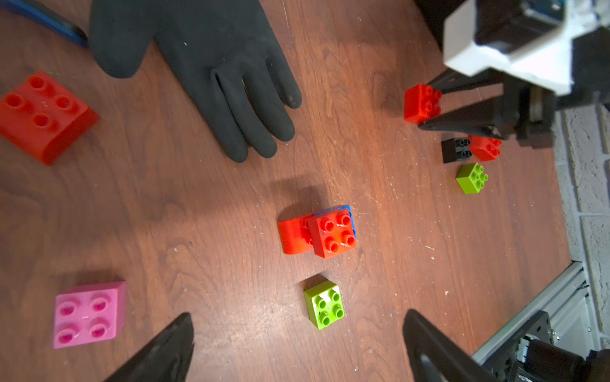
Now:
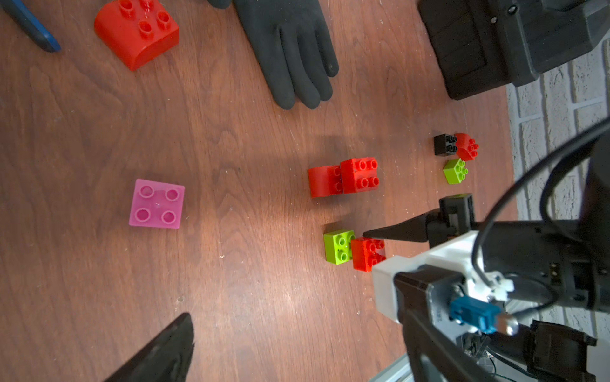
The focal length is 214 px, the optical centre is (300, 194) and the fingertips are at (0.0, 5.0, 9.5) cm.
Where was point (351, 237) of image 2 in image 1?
[334, 296]
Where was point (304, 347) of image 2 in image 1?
out of view
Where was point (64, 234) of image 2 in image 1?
out of view
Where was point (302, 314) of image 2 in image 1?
out of view
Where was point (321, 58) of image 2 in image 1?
[278, 90]
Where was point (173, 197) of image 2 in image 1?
[102, 305]
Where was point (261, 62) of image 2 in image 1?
[203, 114]
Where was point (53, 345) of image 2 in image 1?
out of view
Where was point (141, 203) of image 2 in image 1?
[64, 322]
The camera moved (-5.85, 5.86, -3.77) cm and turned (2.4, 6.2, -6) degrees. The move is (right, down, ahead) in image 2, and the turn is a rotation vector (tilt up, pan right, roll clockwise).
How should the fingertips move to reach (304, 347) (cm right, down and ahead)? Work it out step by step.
Match in image 1: out of view, so can't triangulate
Depth ≈ 23.9 cm
Right of the camera ≈ 0.4 cm
Down from the camera ≈ 15.9 cm
From the fingertips = (right, down, depth) − fingertips = (0.4, 15.9, 23.9) − (0.0, 5.0, 9.5) = (0.4, 10.9, 14.4) cm
Between the fingers? no
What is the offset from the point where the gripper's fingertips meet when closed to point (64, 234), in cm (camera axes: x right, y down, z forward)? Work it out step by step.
Match in image 1: out of view, so can't triangulate
Depth ≈ 15.0 cm
Right of the camera ≈ -16.6 cm
Down from the camera ≈ 2.5 cm
From the fingertips = (right, down, depth) − fingertips = (-16.6, 2.5, 15.0) − (0.0, 5.0, 9.5) = (-16.6, -2.5, 5.5) cm
Between the fingers? no
